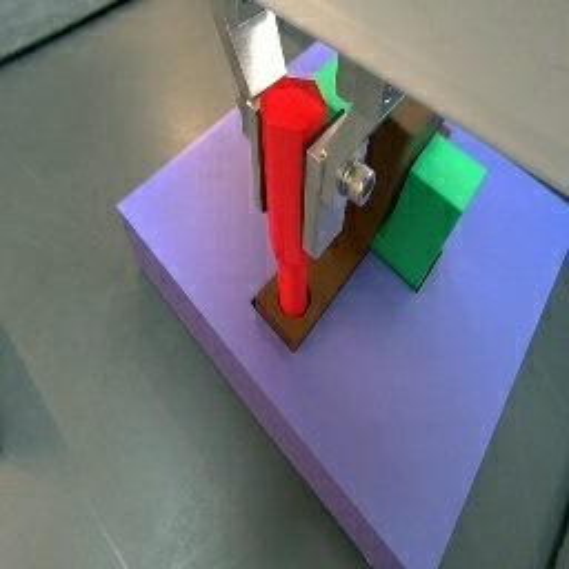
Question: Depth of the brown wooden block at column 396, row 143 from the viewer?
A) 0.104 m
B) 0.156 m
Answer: B)

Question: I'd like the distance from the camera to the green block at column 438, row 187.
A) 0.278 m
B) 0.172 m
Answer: B)

